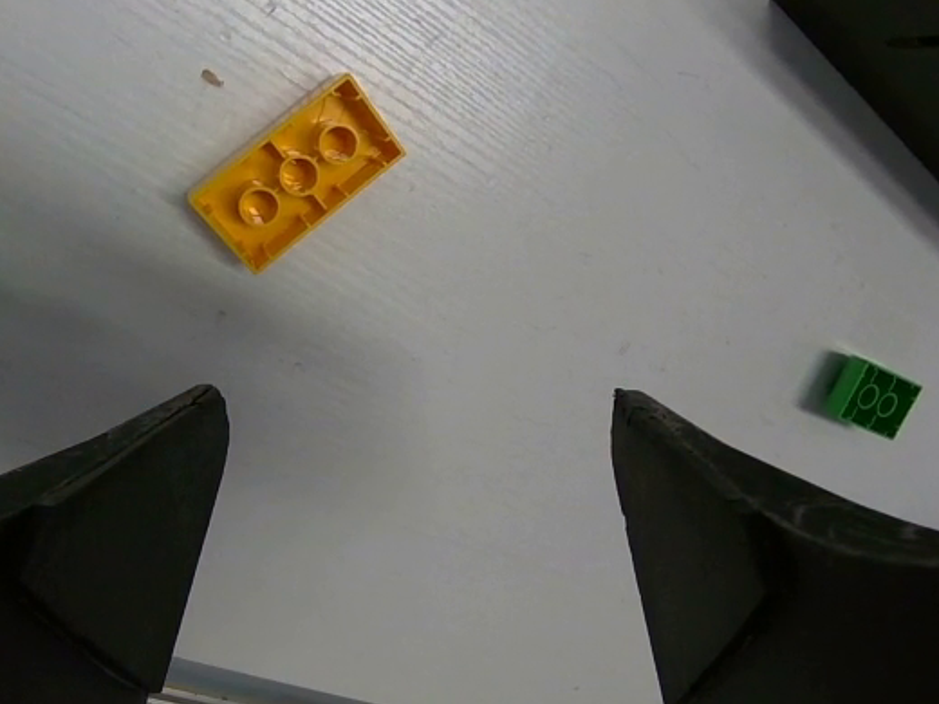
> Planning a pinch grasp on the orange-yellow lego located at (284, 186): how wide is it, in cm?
That'd be about 3.1 centimetres.
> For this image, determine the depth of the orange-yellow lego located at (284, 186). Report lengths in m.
That's 0.225 metres.
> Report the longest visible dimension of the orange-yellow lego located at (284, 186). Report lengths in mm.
I make the orange-yellow lego located at (284, 186) about 64 millimetres.
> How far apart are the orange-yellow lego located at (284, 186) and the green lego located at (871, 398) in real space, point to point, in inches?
It comes to 12.0 inches.
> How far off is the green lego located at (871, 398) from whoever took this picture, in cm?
Maybe 35.2 centimetres.
